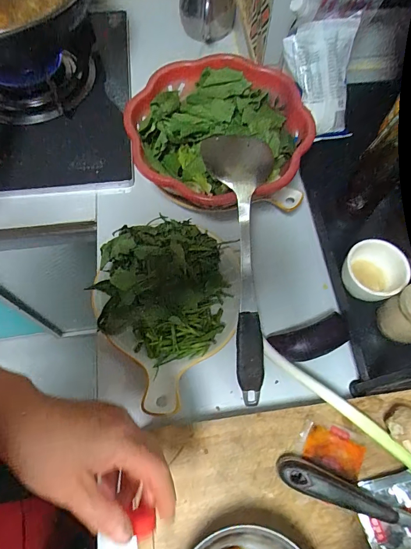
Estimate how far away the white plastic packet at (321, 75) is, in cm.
50.2
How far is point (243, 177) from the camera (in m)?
0.425
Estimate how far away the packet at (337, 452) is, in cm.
37.9
